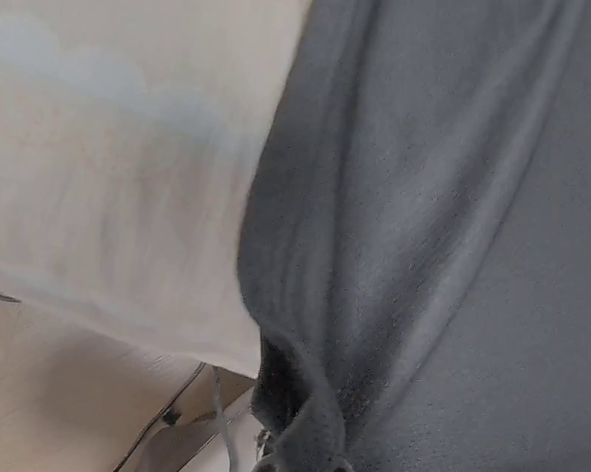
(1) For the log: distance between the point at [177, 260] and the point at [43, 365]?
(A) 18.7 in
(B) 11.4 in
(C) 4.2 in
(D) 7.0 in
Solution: A
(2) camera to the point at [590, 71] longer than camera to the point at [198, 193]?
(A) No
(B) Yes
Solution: B
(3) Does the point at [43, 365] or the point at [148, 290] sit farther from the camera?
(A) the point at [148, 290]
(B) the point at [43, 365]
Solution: B
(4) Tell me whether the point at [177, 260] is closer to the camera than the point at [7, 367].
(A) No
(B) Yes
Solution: B
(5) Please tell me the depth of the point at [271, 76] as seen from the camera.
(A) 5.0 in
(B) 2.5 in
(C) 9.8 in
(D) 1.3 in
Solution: A
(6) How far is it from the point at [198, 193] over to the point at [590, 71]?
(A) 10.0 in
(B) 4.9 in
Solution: A
